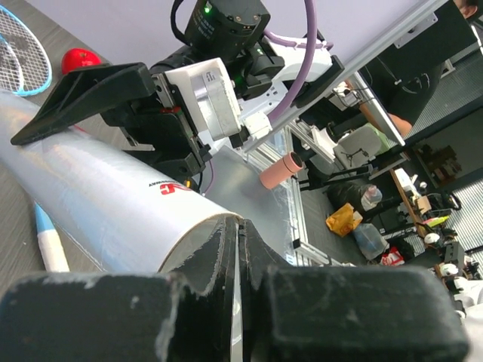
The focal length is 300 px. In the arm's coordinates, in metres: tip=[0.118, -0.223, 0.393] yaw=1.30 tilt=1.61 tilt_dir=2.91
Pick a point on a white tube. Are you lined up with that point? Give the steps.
White tube: pixel (94, 173)
Where the gripper would land if lowered vertically: (26, 359)
Gap right in the picture ≈ -0.061 m (measured parallel to the ground, though from here the point appears right of the landing spot)
Gap up in the picture ≈ 0.035 m
Picture right, in the arm's axes = (cos(yaw), sin(yaw)) = (cos(1.30), sin(1.30)) = (0.267, 0.964)
Picture up, in the arm's axes = (-sin(yaw), cos(yaw)) = (-0.964, 0.267)
Move = gap right · picture right + gap up · picture up = -0.061 · (0.267, 0.964) + 0.035 · (-0.964, 0.267) = (-0.050, -0.049) m
New position = tip + move = (0.118, -0.223) + (-0.050, -0.049) = (0.068, -0.272) m
Distance to move = √((-0.050)² + (-0.049)²) = 0.070 m
Lined up (within 0.02 m)? 0.070 ≥ 0.02, so no
